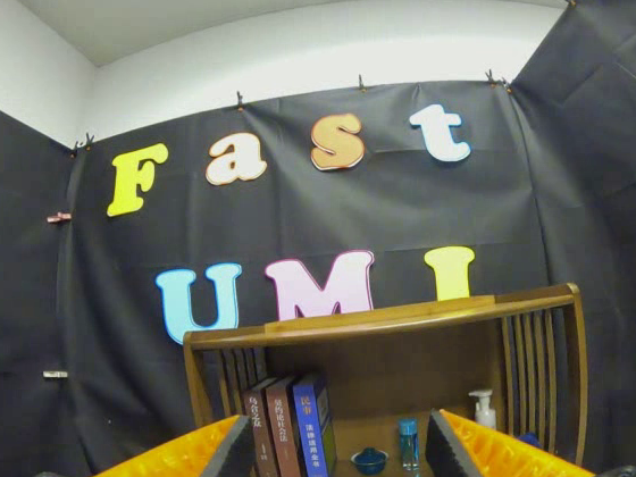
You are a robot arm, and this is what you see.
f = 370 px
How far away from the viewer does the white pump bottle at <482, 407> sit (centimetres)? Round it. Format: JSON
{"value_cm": 60}
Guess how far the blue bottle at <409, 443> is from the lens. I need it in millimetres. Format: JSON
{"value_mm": 607}
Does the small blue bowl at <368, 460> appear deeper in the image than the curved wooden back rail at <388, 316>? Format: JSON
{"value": true}
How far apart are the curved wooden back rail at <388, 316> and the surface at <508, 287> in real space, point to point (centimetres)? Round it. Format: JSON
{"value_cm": 75}
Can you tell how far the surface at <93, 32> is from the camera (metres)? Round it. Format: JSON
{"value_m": 1.92}
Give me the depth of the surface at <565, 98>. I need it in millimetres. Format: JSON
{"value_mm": 972}
